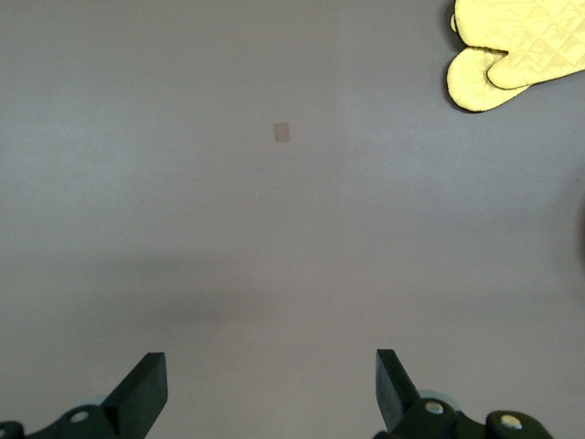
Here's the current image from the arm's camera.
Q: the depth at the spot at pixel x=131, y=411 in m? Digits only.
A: 0.119
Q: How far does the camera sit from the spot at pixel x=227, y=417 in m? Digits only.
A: 0.601
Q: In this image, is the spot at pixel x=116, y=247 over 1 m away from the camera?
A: No
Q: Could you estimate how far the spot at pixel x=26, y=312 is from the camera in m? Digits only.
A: 0.586
